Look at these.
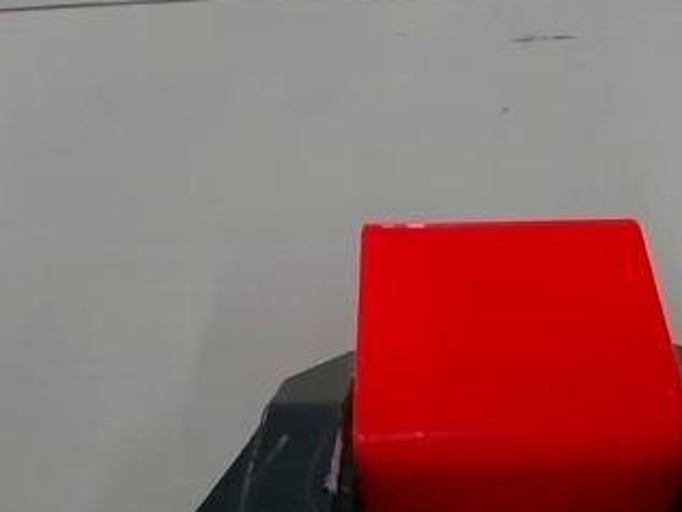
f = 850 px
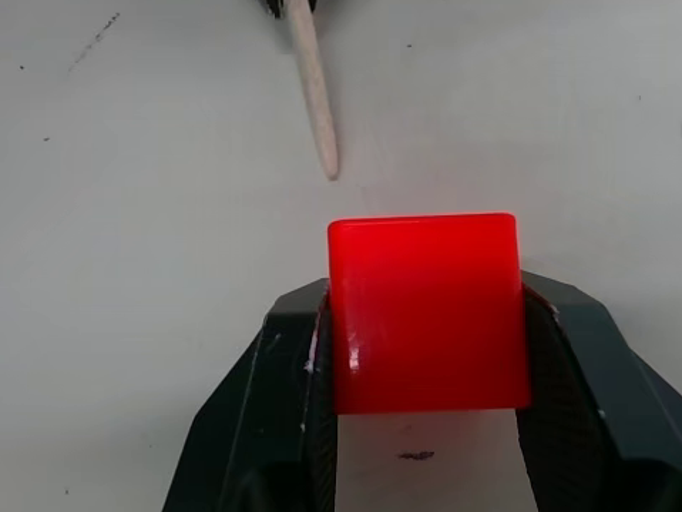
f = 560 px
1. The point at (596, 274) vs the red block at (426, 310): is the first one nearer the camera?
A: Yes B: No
B
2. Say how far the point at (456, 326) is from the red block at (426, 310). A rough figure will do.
5 mm
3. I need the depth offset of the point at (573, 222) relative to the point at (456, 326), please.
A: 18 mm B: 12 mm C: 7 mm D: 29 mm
D
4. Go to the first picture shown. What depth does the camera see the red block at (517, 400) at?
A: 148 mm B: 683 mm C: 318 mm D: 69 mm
D
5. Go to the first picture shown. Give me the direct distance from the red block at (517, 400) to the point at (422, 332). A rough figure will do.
11 mm
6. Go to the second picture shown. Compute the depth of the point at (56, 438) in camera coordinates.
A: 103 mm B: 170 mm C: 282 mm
A
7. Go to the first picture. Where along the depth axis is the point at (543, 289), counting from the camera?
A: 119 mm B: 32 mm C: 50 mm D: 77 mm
D
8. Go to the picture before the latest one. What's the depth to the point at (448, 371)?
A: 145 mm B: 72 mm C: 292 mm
B
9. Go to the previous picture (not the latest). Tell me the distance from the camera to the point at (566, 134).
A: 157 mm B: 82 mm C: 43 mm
A
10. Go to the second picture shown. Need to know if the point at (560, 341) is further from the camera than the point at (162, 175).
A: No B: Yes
A
